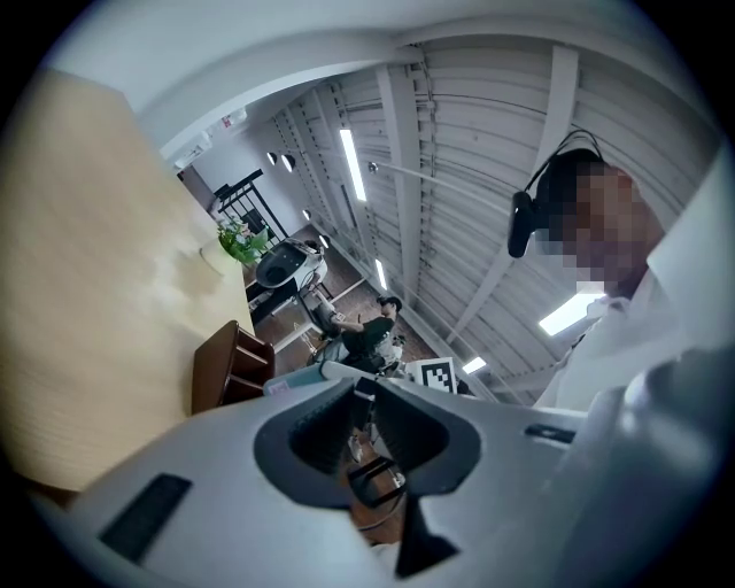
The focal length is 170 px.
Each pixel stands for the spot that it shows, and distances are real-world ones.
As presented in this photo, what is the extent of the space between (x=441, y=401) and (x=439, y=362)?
212 mm

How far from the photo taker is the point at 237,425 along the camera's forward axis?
48mm

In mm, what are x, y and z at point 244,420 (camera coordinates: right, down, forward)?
(-49, 51, 51)

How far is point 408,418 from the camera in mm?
74

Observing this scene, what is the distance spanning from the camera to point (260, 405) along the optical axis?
0.062m

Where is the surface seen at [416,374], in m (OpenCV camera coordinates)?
(0.076, 0.126, 0.249)

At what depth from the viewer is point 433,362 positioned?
0.835 feet

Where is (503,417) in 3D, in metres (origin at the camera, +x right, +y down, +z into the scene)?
(0.054, 0.049, 0.050)

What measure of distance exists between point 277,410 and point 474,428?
7.9cm

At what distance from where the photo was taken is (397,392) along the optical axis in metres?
0.085

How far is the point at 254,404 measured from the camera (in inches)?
2.42

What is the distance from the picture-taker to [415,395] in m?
0.077

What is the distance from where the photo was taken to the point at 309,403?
0.235 ft

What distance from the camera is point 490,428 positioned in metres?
0.045
